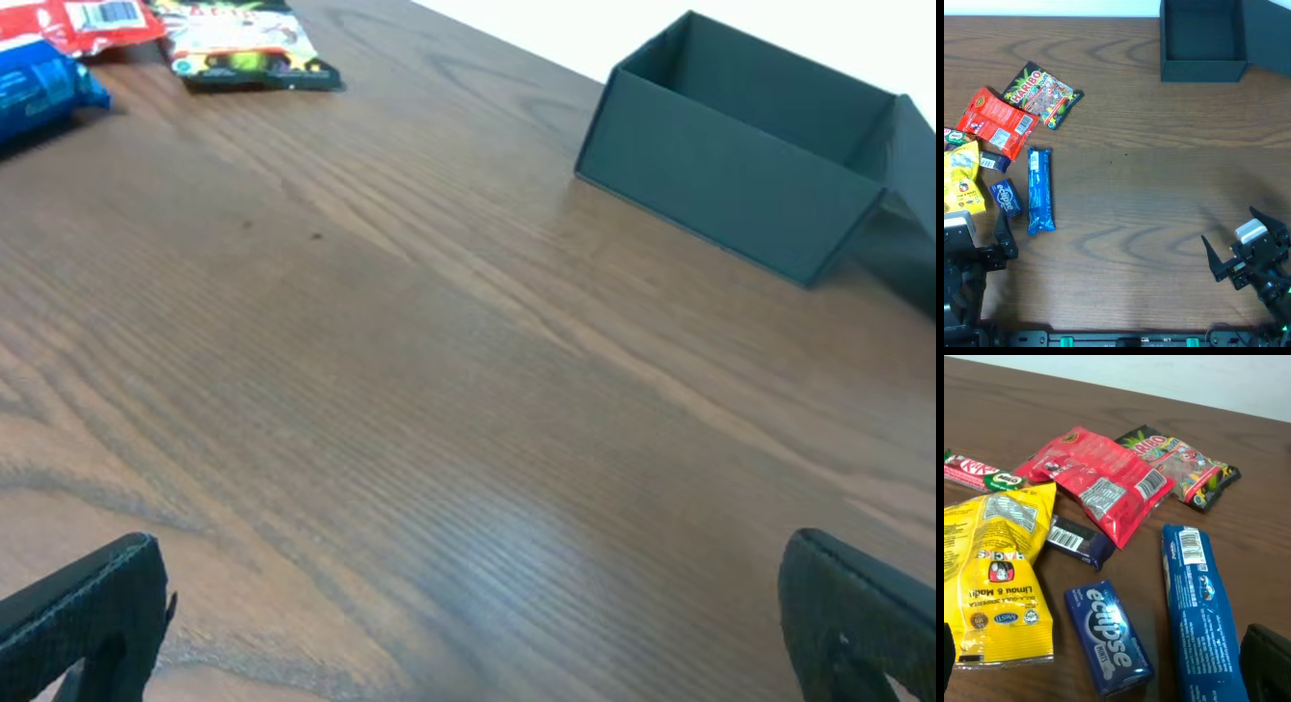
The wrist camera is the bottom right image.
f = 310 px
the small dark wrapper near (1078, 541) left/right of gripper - left
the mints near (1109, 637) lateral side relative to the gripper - right
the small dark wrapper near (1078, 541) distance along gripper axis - 17.5 cm
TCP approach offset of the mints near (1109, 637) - 9.0 cm
